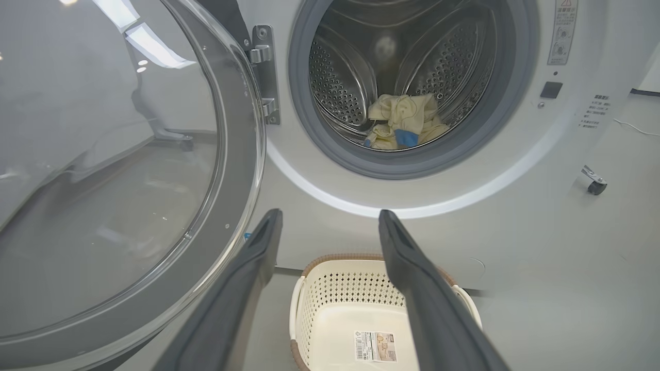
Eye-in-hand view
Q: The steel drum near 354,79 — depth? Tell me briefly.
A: About 62.9 centimeters.
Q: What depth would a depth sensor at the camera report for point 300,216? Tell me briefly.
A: Depth: 50.4 centimeters.
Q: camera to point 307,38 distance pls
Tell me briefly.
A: 32.7 centimeters, roughly.
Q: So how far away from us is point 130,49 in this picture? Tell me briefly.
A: 17.9 centimeters from the camera.
